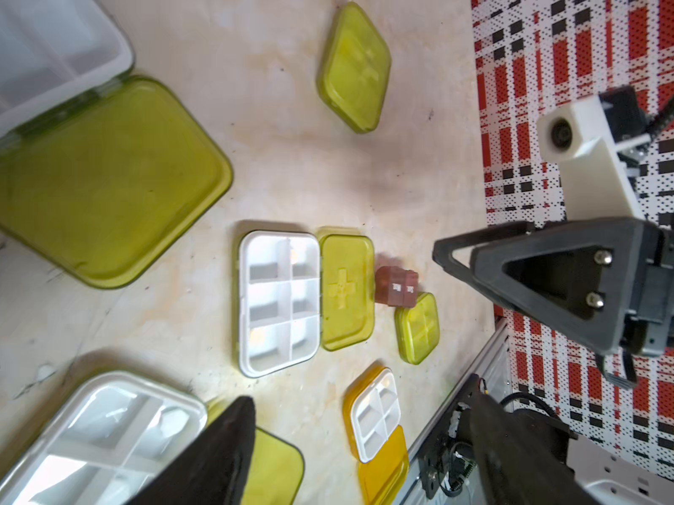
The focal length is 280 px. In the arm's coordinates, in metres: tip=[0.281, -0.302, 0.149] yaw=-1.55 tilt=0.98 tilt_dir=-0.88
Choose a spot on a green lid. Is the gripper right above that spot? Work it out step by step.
Green lid: pixel (106, 184)
Going straight down, the gripper lands at: (202, 343)
Error right in the image ≈ -0.052 m
Error up in the image ≈ 0.086 m
Image right, in the arm's axes = (cos(yaw), sin(yaw)) = (cos(-1.55), sin(-1.55)) = (0.021, -1.000)
Image up, in the arm's axes = (-sin(yaw), cos(yaw)) = (1.000, 0.021)
Move = error right · image right + error up · image up = -0.052 · (0.021, -1.000) + 0.086 · (1.000, 0.021) = (0.085, 0.054) m
Goal = tip + move = (0.281, -0.302) + (0.085, 0.054) = (0.366, -0.248) m
Distance to move = √(0.085² + 0.054²) = 0.101 m
Lined up (within 0.02 m)? 0.101 ≥ 0.02, so no
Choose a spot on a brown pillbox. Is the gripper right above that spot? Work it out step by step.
Brown pillbox: pixel (395, 281)
Going straight down, the gripper lands at: (202, 343)
Error right in the image ≈ 0.181 m
Error up in the image ≈ 0.034 m
Image right, in the arm's axes = (cos(yaw), sin(yaw)) = (cos(-1.55), sin(-1.55)) = (0.021, -1.000)
Image up, in the arm's axes = (-sin(yaw), cos(yaw)) = (1.000, 0.021)
Move = error right · image right + error up · image up = 0.181 · (0.021, -1.000) + 0.034 · (1.000, 0.021) = (0.038, -0.180) m
Goal = tip + move = (0.281, -0.302) + (0.038, -0.180) = (0.319, -0.482) m
Distance to move = √(0.038² + (-0.180)²) = 0.184 m
Lined up (within 0.02 m)? 0.184 ≥ 0.02, so no
